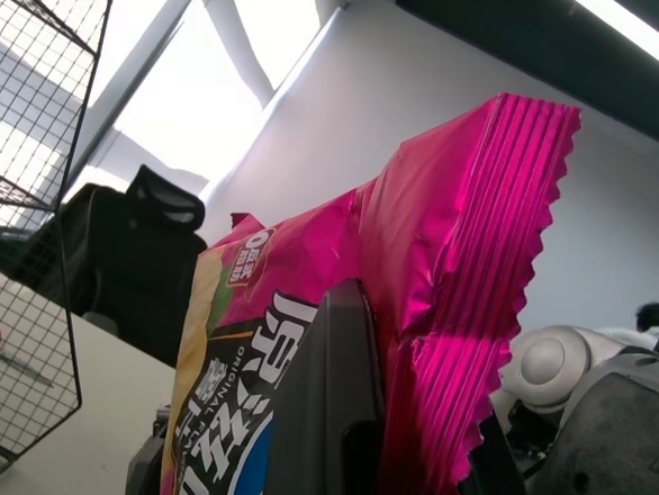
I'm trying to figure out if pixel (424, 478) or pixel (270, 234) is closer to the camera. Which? pixel (424, 478)
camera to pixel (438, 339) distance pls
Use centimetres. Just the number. 6.8
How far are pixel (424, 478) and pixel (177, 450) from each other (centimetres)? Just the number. 10.6
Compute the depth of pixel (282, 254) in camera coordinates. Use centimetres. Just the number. 13.9
